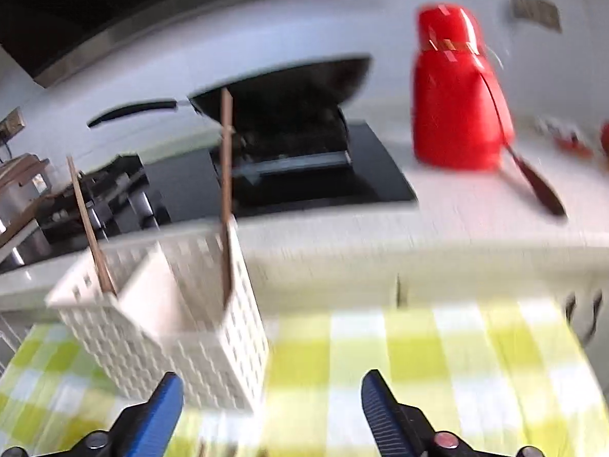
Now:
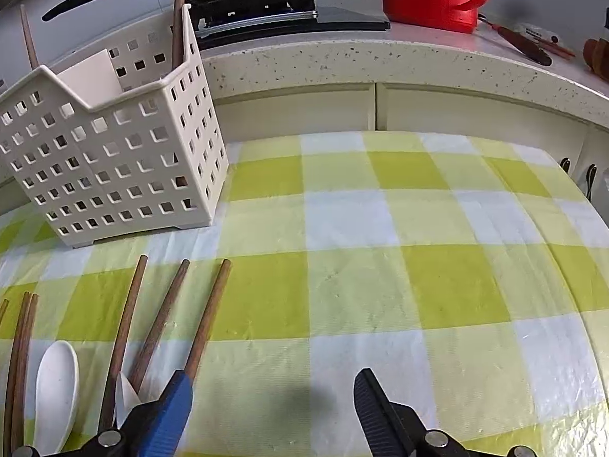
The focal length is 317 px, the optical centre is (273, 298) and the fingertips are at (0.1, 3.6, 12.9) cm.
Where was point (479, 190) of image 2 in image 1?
[477, 381]
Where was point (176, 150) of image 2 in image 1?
[230, 376]
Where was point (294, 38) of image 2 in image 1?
[329, 231]
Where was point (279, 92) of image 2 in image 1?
[314, 280]
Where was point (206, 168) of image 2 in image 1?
[252, 374]
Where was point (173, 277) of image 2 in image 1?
out of view
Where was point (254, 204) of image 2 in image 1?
[289, 394]
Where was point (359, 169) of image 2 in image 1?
[377, 362]
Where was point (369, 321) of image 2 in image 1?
out of view
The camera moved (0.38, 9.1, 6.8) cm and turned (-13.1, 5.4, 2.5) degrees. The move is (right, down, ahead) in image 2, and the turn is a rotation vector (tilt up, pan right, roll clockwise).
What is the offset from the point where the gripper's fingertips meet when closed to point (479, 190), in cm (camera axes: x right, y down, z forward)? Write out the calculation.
Match in image 1: (477, 381)
Lens distortion: too large to triangulate
Depth ≈ 19.8 cm
Right of the camera ≈ 16.0 cm
Down from the camera ≈ -8.4 cm
Offset = (right, down, depth) - fingertips = (16.0, -8.4, 19.8) - (0.1, 3.6, 12.9) = (15.9, -12.0, 6.9) cm
Is that point where the fingertips would close? no
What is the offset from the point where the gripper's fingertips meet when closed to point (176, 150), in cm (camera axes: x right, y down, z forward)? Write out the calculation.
Match in image 1: (230, 376)
Lens distortion: too large to triangulate
Depth ≈ 16.1 cm
Right of the camera ≈ -5.5 cm
Down from the camera ≈ -8.5 cm
Offset = (right, down, depth) - fingertips = (-5.5, -8.5, 16.1) - (0.1, 3.6, 12.9) = (-5.6, -12.1, 3.2) cm
Is that point where the fingertips would close? no
